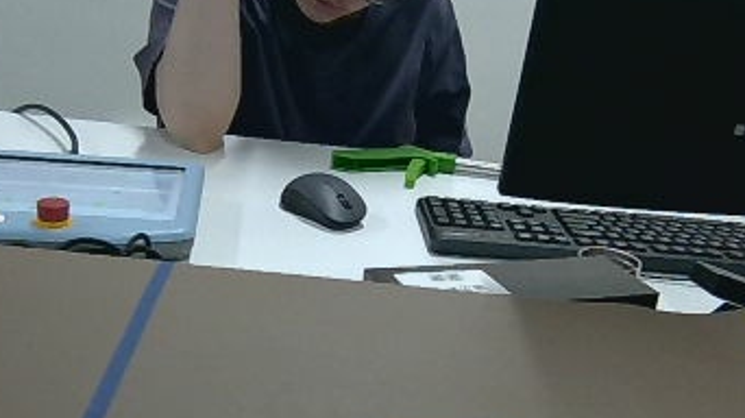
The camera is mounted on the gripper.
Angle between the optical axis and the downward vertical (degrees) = 70°
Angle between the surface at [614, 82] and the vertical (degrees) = 1°
